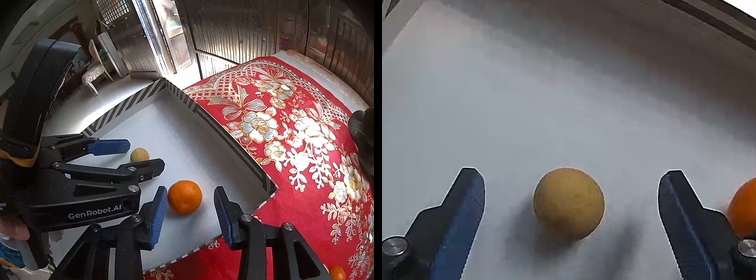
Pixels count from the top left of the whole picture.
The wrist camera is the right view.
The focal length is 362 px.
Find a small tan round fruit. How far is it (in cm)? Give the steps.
Pixel: (569, 205)
Edge pixels: (536, 187), (601, 220)
Apparent size = √((601 - 536)² + (220 - 187)²) = 73 px
Actual size ≈ 2.4 cm
Depth = focal length · actual size / apparent size = 362 · 2.4 / 73 = 11.9 cm
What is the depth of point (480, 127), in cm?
14.0
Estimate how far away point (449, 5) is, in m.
0.160
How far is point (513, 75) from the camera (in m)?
0.149
